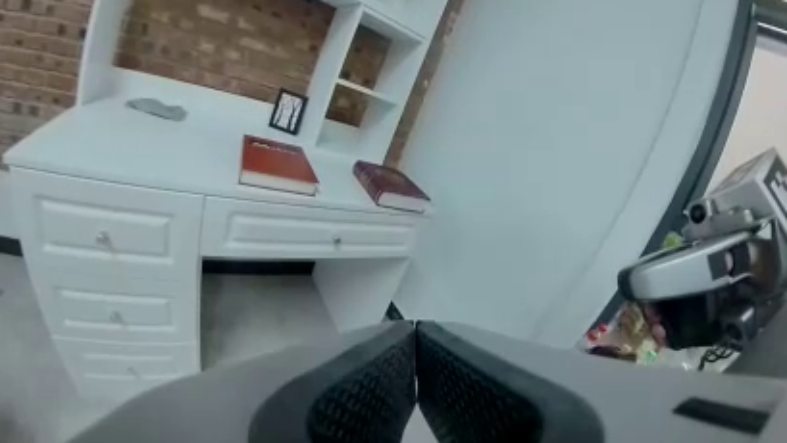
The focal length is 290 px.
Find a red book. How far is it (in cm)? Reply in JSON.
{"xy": [270, 164], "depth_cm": 61.5}
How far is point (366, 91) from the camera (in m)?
0.96
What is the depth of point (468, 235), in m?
1.16
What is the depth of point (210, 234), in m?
0.52
